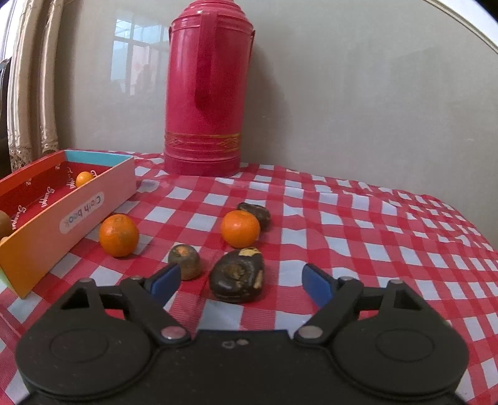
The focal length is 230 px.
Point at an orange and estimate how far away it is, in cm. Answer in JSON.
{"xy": [239, 225], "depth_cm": 22.5}
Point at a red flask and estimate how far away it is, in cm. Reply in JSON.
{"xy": [211, 37], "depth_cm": 25.2}
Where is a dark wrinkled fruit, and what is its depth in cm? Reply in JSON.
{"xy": [236, 277], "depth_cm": 17.3}
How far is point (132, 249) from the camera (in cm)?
20.4
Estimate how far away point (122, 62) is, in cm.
44.8
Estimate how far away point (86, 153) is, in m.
0.31
